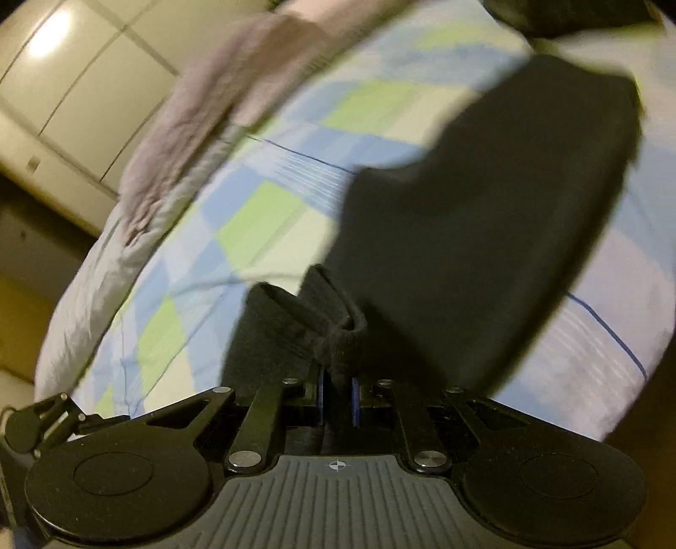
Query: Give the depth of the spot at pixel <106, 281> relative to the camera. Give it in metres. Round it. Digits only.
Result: 0.60
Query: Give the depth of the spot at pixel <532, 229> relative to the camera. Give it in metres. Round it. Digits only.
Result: 0.20
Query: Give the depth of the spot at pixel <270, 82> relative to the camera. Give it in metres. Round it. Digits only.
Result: 0.66
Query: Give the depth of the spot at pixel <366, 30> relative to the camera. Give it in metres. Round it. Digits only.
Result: 0.63
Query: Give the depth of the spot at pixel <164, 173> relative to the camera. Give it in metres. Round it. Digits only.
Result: 0.63
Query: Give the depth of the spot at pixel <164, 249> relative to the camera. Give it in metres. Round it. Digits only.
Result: 0.63
